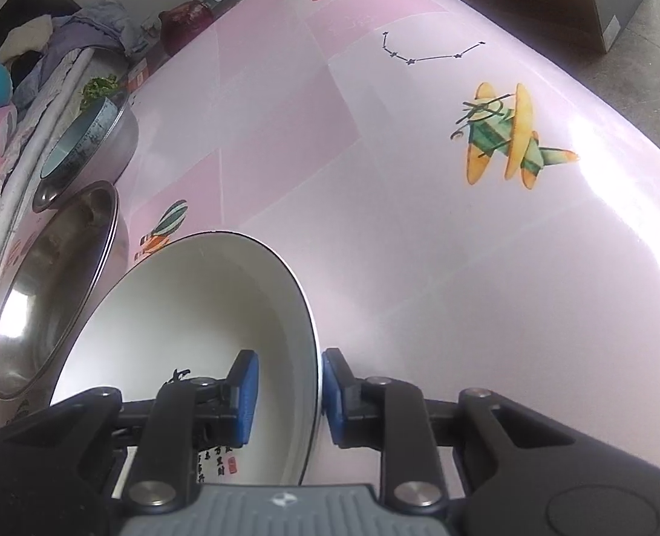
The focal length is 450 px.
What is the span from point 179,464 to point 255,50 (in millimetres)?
405

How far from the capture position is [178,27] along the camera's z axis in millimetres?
607

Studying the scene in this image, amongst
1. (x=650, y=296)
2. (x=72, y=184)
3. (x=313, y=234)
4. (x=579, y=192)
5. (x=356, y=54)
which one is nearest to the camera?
(x=650, y=296)

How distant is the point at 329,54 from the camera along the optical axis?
0.303 m

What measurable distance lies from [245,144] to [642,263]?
0.841 feet

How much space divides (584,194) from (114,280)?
27.5cm

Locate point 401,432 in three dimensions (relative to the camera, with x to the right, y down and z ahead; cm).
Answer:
(1.3, 3.0, 7.7)

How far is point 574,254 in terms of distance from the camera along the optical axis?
0.464 feet

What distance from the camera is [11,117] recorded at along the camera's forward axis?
1.101m

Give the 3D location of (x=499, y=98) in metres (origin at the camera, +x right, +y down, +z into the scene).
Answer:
(0.083, -0.080, 0.196)

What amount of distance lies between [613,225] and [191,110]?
37.3 centimetres

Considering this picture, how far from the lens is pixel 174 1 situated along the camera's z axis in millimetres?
1635

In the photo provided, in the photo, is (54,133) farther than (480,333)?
Yes

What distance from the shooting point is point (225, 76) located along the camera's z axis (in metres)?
0.396

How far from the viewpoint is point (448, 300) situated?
16.1 cm

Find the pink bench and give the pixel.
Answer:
(460, 261)

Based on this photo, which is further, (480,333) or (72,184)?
(72,184)

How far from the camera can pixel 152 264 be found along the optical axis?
0.199 metres
